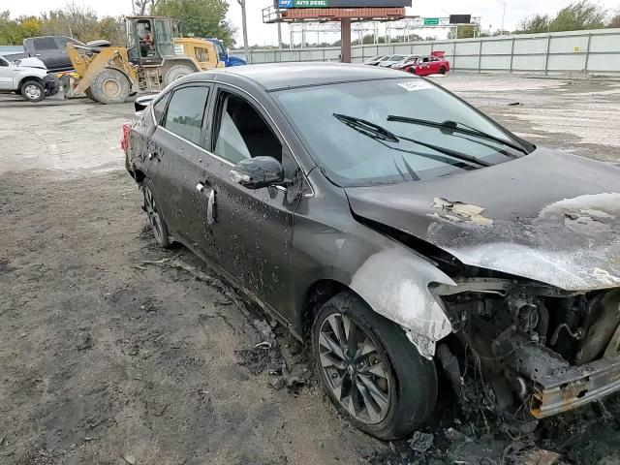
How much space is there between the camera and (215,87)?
11.7 ft

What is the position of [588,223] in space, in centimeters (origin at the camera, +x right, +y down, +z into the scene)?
(118, -4, 214)

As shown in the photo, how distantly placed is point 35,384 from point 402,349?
2237 millimetres

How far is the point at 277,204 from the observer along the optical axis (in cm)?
278

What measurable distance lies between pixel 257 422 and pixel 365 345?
2.51ft

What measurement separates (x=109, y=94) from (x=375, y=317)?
1765 centimetres

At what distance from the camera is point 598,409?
8.14 feet

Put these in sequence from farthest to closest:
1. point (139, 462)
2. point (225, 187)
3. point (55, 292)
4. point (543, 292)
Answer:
1. point (55, 292)
2. point (225, 187)
3. point (139, 462)
4. point (543, 292)

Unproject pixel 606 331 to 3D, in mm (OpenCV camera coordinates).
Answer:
(1251, 418, 2123)

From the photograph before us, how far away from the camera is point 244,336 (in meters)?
3.44

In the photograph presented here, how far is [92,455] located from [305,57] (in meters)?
49.0

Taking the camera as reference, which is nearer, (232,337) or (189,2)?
(232,337)

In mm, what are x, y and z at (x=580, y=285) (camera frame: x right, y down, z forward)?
(981, 191, 1826)

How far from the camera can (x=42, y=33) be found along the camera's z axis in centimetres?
5459

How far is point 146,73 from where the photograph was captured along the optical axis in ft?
59.5

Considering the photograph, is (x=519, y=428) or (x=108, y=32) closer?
(x=519, y=428)

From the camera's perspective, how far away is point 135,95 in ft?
64.5

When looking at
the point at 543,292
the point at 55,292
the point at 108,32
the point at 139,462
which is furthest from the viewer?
the point at 108,32

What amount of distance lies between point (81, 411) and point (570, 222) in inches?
104

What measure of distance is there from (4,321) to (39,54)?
24.8m

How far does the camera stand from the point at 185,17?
51844 mm

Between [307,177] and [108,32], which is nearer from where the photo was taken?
[307,177]

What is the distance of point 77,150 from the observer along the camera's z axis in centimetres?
1013
